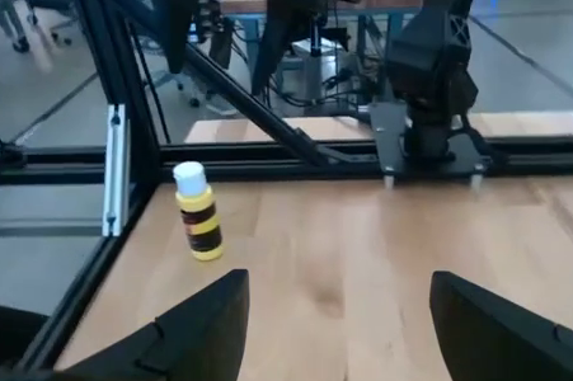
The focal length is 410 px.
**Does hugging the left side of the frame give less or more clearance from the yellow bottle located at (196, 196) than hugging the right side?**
Less.

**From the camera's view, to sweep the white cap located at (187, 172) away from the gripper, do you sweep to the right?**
No.

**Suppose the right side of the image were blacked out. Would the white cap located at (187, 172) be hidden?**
No.

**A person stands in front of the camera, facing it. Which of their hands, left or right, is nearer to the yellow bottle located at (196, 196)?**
Right.

